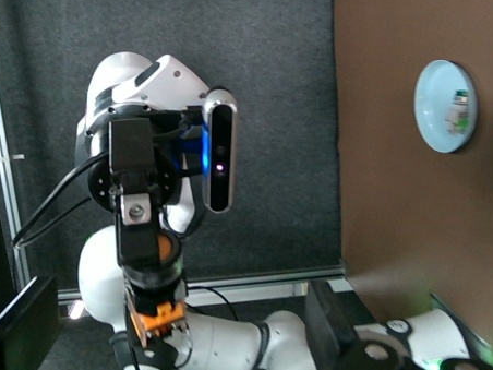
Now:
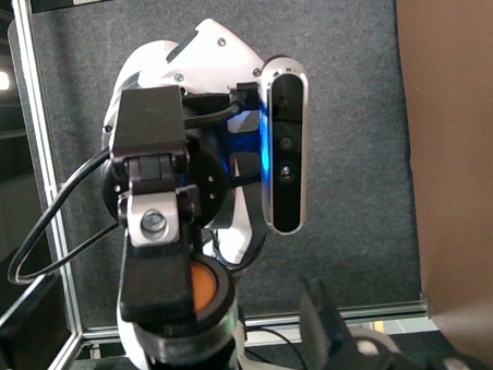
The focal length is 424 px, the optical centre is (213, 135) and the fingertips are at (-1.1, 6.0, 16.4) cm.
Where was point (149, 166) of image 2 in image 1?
[134, 177]
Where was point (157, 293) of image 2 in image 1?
[139, 250]
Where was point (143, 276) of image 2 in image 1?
[131, 241]
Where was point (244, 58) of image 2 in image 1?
[193, 84]
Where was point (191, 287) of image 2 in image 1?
[158, 247]
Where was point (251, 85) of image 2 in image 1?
[197, 108]
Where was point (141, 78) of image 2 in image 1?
[114, 94]
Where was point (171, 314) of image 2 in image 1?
[147, 261]
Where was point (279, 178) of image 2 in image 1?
[215, 173]
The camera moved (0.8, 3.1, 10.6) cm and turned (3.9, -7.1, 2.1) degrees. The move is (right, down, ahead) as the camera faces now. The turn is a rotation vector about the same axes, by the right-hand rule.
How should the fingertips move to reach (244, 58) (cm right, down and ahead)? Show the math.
Match in image 1: (193, 84)
Lens distortion: small
Corrected for the turn = (193, 84) rotated by (-3.9, 7.1, -2.1) degrees = (244, 113)
Parallax in y = 113 - 58 = 55 px
Pixels from centre = 113 - 135 = -22 px
Depth = (focal length * move down - pixels from centre * move ahead) / parallax = (424 * 3.1 - (-22) * 10.6) / 55 = (1314.4 - (-233.2)) / 55 = 1547.6 / 55 = 28.1 cm
Right of the camera = (x - centre x) * depth / focal length = (244 - 213) * 28.1 / 424 = 2.1 cm
Down from the camera = (y - centre y) * depth / focal length = (58 - 135) * 28.1 / 424 = -5.1 cm
Offset = (right, down, depth) - fingertips = (2.1, -5.1, 28.1) - (-1.1, 6.0, 16.4) = (3.2, -11.1, 11.7) cm
Would the fingertips close on that exact spot? no
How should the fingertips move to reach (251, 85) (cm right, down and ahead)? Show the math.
Match in image 1: (197, 108)
Lens distortion: small
Corrected for the turn = (197, 108) rotated by (-3.9, 7.1, -2.1) degrees = (249, 137)
Parallax in y = 137 - 85 = 52 px
Pixels from centre = 137 - 135 = 2 px
Depth = (focal length * move down - pixels from centre * move ahead) / parallax = (424 * 3.1 - 2 * 10.6) / 52 = (1314.4 - 21.2) / 52 = 1293.2 / 52 = 24.9 cm
Right of the camera = (x - centre x) * depth / focal length = (251 - 213) * 24.9 / 424 = 2.2 cm
Down from the camera = (y - centre y) * depth / focal length = (85 - 135) * 24.9 / 424 = -2.9 cm
Offset = (right, down, depth) - fingertips = (2.2, -2.9, 24.9) - (-1.1, 6.0, 16.4) = (3.3, -8.9, 8.5) cm
Would the fingertips close on that exact spot? no
